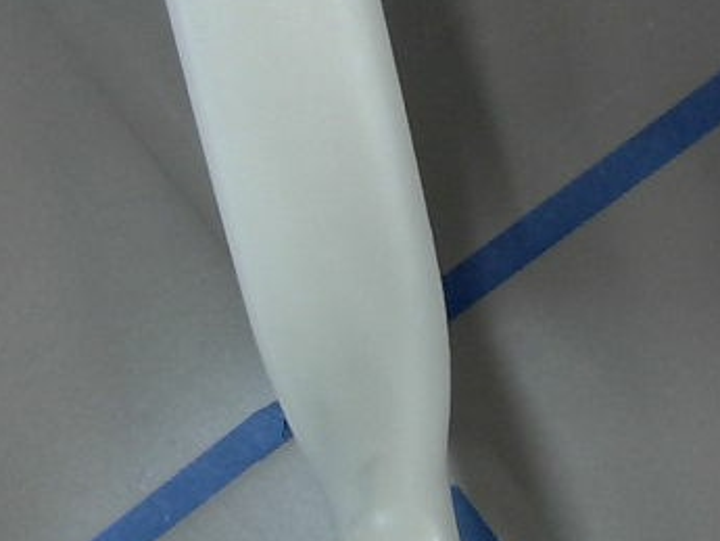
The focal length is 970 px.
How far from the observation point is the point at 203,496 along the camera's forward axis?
243 millimetres

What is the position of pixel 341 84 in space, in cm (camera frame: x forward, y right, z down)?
(18.4, -0.3, -3.4)

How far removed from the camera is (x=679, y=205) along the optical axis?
0.225 meters

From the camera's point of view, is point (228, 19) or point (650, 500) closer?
point (228, 19)

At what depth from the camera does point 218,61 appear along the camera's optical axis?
18.4cm

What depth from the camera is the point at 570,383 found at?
9.08 inches

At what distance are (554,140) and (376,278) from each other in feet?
0.227

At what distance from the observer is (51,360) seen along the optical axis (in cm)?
24.6

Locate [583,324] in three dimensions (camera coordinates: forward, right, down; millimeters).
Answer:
(230, 54, 13)

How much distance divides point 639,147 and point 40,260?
0.146 metres

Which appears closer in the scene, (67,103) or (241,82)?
(241,82)

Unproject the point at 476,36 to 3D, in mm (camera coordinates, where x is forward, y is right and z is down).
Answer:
(229, 27, -55)

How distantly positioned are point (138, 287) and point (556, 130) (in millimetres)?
107

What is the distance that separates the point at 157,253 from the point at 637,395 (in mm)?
121

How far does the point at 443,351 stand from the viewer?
193 millimetres

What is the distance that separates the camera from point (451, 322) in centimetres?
23.4

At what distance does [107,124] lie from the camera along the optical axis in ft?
0.789

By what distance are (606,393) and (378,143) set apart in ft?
0.295

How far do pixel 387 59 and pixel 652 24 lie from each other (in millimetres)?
74

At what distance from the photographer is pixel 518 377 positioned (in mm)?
232
